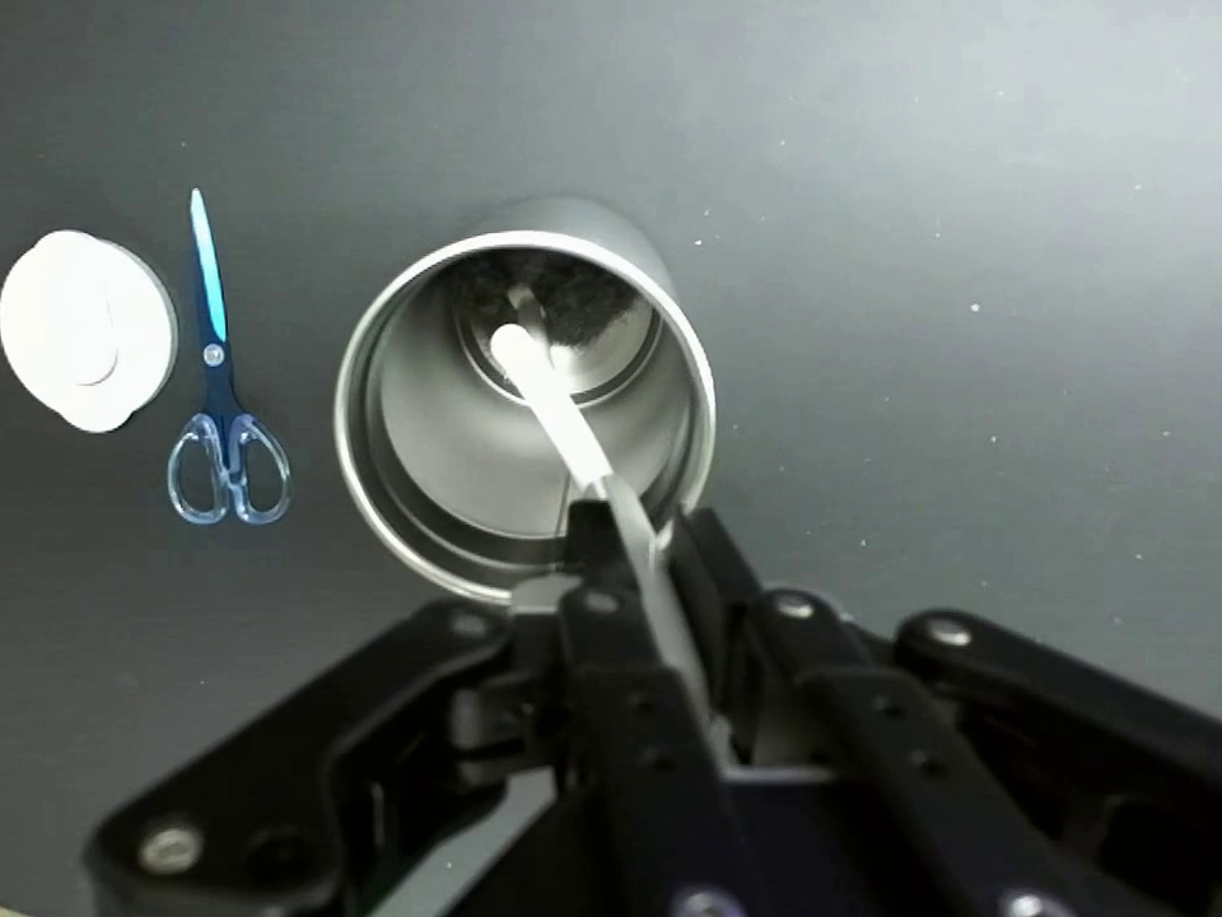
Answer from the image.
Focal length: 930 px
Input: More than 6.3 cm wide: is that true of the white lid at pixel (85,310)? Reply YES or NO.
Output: YES
